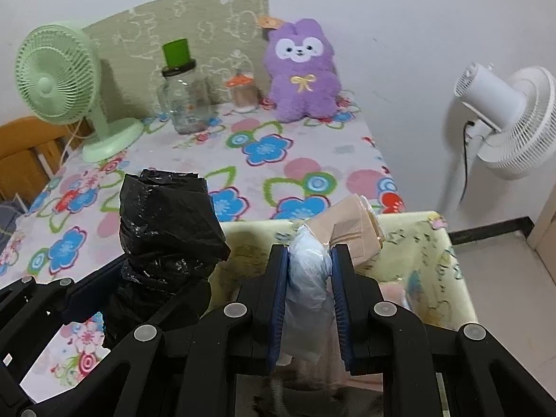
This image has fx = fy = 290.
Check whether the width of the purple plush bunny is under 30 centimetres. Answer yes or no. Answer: Yes.
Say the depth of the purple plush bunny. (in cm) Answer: ~51.1 centimetres.
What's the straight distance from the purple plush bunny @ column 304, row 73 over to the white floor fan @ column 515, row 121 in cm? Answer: ~45.9 centimetres.
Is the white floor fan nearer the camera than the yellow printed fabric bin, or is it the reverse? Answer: The yellow printed fabric bin.
